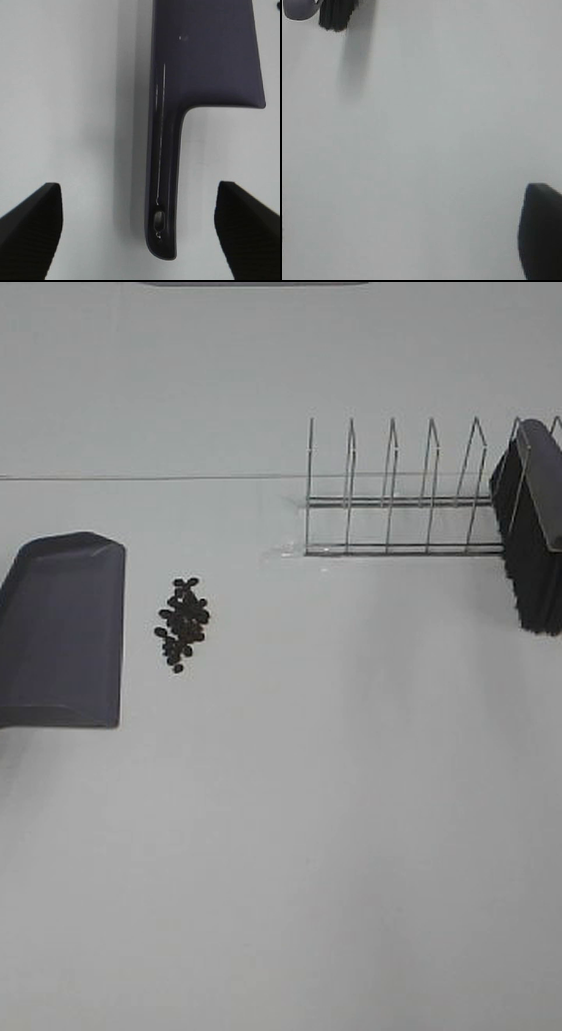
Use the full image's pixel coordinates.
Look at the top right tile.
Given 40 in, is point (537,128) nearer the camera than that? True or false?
true
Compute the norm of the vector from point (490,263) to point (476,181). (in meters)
I'd say 0.076 m.
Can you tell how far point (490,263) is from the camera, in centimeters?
Point (490,263) sits about 36.4 cm away.
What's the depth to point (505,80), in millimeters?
Close to 492 mm.
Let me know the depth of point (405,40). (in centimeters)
Close to 51.5 cm.
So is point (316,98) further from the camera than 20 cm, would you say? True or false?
true
